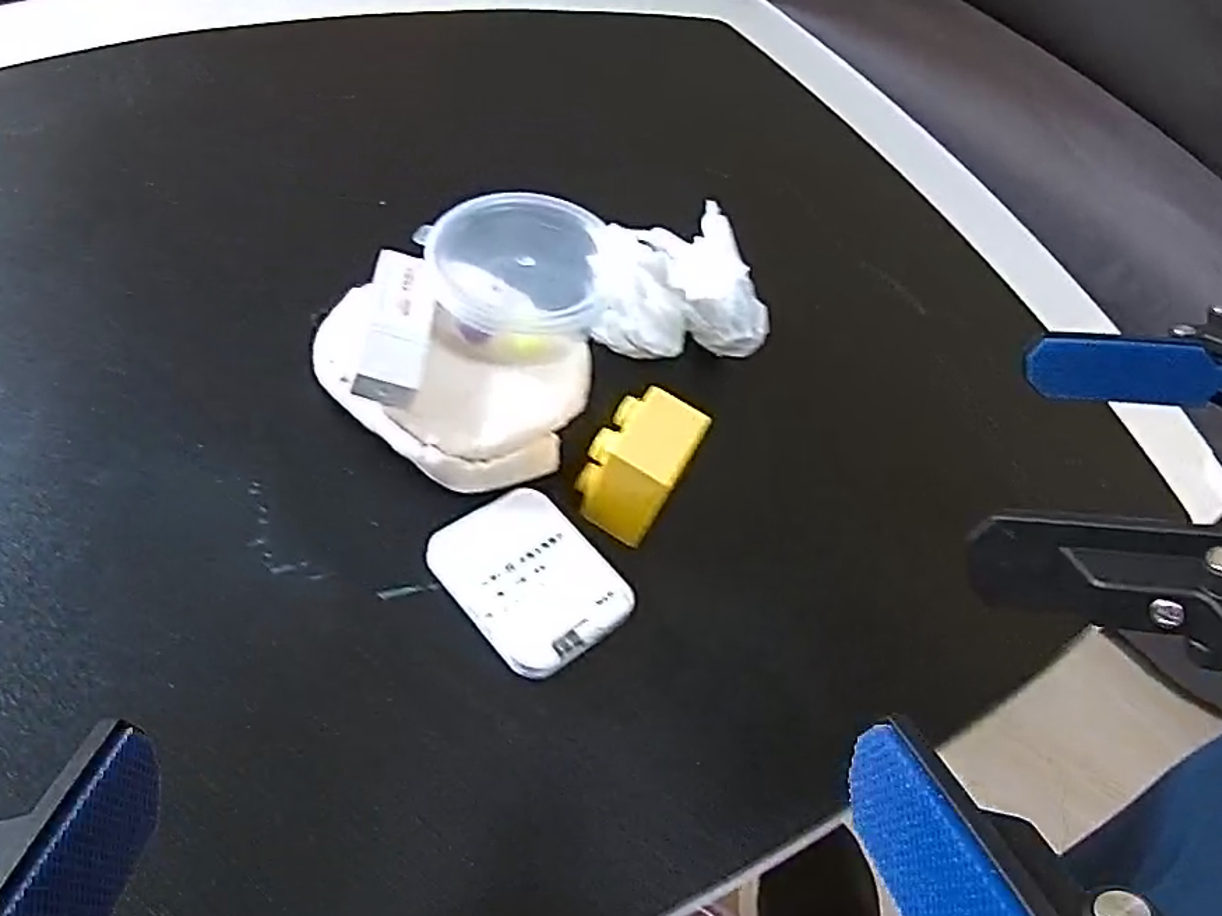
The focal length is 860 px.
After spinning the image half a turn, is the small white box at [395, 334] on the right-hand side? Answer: yes
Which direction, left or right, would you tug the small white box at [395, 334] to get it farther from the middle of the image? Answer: left
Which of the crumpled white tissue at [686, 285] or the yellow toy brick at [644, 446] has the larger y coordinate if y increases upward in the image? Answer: the crumpled white tissue
